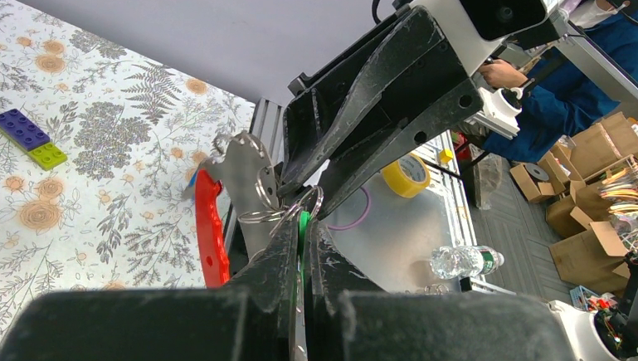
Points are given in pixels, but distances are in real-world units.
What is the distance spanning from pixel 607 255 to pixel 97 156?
290.7cm

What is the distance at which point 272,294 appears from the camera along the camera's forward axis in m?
0.07

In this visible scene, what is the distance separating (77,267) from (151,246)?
3.55 inches

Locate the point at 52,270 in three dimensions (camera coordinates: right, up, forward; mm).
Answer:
(-323, -109, 420)

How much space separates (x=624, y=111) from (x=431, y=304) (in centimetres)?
449.3

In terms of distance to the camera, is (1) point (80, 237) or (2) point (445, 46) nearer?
(2) point (445, 46)

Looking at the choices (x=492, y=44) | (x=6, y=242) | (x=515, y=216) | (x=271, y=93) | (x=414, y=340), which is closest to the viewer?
(x=414, y=340)

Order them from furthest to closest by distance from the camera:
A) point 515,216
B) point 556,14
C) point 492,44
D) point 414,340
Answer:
point 515,216, point 492,44, point 556,14, point 414,340

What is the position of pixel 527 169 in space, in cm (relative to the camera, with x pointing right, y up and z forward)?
(174.3, 9.0, 300.8)

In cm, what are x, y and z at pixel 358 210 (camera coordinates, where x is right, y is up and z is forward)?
(8.1, -6.1, 73.4)

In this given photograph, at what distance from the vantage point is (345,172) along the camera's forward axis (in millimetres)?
194

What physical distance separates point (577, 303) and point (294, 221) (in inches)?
119.90

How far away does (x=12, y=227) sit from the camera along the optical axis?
0.42 metres

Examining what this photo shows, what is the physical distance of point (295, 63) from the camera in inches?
27.97

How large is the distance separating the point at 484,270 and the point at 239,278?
785 mm

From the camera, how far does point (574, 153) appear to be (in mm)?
3425

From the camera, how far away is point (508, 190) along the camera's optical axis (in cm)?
291.2

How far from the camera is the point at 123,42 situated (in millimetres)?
682

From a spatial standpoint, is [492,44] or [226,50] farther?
[226,50]

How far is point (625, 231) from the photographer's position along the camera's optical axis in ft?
7.96

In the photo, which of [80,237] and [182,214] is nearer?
[80,237]

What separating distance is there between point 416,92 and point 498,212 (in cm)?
276.4

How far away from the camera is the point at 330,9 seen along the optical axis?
2.055 feet
